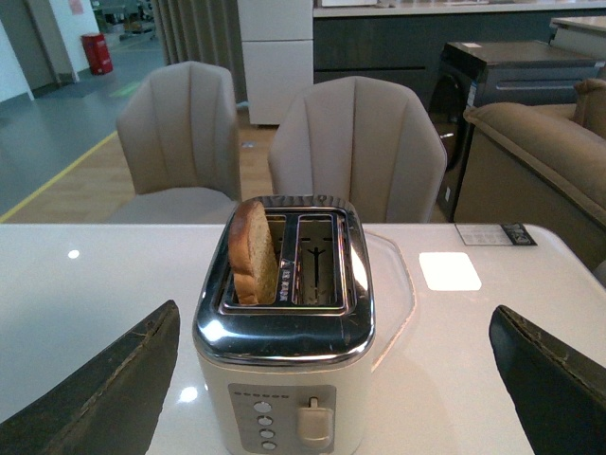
How far do you reckon the surface at <426, 415> is from the toaster at <284, 379>? (in centimeters)
About 24.0 cm apart.
Camera-to-bread range? (in centimeters)
33.9 cm from the camera.
I'm trying to figure out if the surface at <317, 318> or the surface at <558, 266> is closer to the camera. Which?
Looks like the surface at <317, 318>.
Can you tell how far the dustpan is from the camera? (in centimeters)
I can't find the dustpan in this picture.
